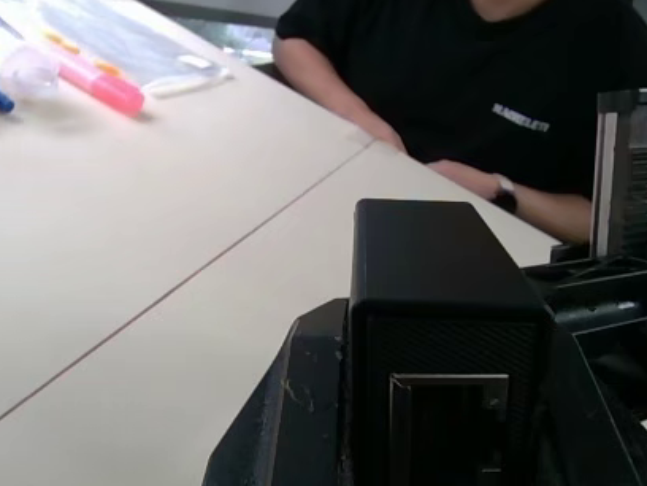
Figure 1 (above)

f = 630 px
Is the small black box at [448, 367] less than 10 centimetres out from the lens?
yes
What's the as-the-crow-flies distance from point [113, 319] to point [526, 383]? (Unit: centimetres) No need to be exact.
approx. 25 centimetres
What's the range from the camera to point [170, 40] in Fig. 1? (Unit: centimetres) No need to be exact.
approx. 65 centimetres
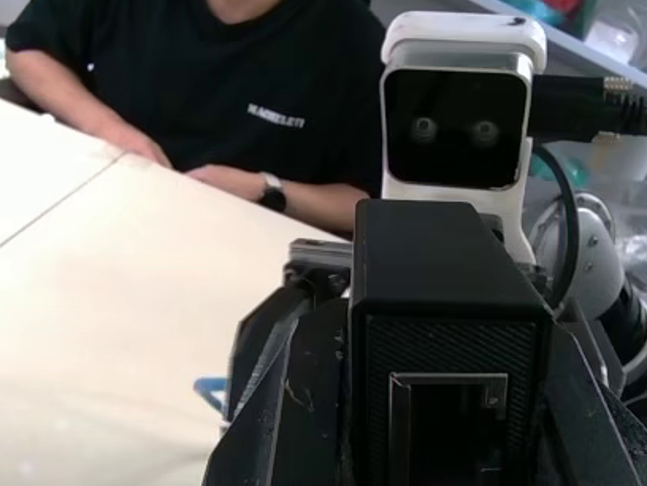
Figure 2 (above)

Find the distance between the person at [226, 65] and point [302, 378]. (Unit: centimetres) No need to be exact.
approx. 86 centimetres
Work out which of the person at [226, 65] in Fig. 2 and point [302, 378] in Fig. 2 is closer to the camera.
point [302, 378] in Fig. 2
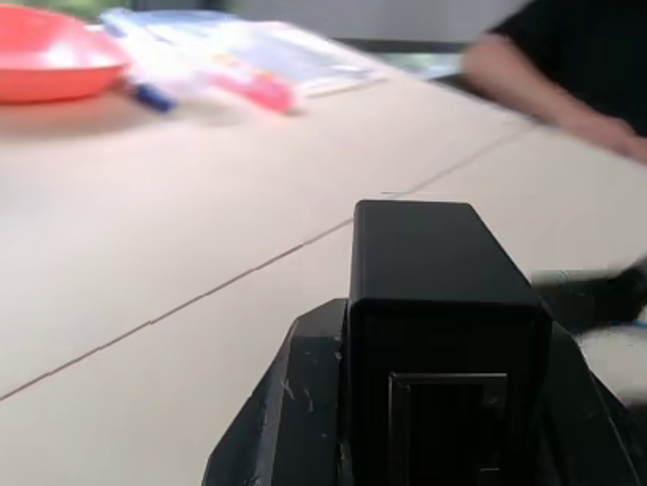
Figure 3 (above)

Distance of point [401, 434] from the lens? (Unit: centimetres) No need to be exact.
approx. 7 centimetres
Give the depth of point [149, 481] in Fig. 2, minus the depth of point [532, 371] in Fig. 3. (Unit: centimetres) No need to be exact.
22 centimetres
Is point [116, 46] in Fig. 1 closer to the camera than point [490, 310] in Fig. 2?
no
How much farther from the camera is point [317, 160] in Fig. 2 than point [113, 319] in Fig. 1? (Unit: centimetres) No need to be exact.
61 centimetres
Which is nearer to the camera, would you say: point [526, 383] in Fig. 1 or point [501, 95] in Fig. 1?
point [526, 383] in Fig. 1
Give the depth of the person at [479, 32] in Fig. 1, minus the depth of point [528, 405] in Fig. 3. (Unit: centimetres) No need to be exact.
78 centimetres
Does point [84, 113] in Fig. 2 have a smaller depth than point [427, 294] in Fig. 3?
no
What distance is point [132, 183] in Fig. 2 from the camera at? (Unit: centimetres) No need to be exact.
approx. 64 centimetres
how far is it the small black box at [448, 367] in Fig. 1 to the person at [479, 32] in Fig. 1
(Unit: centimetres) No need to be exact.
approx. 86 centimetres
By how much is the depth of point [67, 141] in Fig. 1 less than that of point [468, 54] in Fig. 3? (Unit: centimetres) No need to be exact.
44 centimetres
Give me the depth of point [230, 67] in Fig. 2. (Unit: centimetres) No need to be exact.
approx. 88 centimetres
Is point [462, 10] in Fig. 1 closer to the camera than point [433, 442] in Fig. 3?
no
